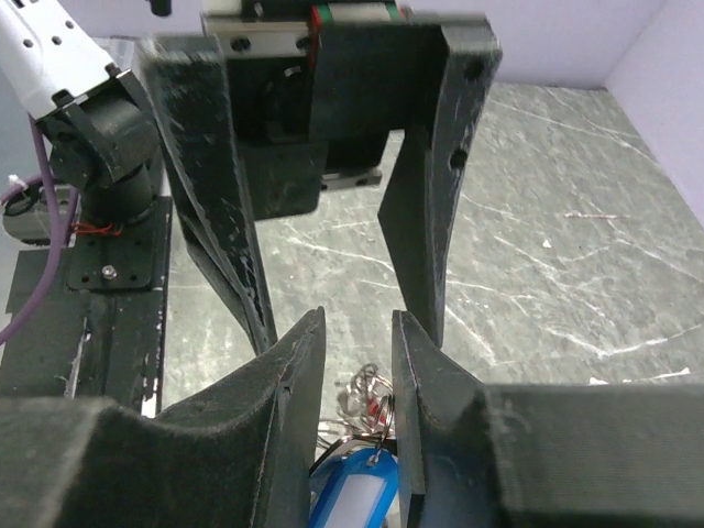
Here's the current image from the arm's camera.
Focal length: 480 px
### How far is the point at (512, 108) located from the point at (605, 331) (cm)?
38.1

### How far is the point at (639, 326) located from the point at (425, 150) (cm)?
48.5

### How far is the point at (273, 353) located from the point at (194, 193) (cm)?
6.8

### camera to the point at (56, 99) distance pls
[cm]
36.1

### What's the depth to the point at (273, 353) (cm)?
10.6

